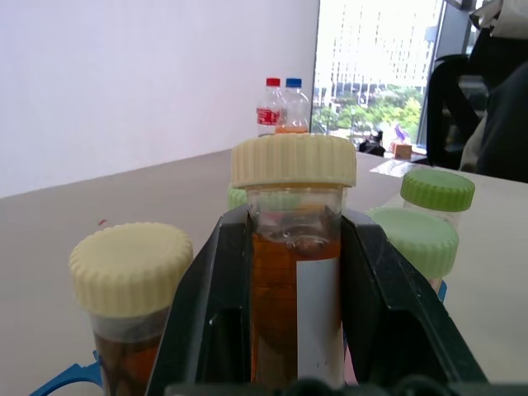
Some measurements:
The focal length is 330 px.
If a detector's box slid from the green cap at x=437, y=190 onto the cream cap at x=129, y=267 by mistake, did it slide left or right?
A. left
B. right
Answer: A
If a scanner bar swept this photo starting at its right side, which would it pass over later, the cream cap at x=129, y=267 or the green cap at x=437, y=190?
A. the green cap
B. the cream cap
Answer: B
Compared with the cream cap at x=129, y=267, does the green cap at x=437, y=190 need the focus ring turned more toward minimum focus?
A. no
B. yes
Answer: A
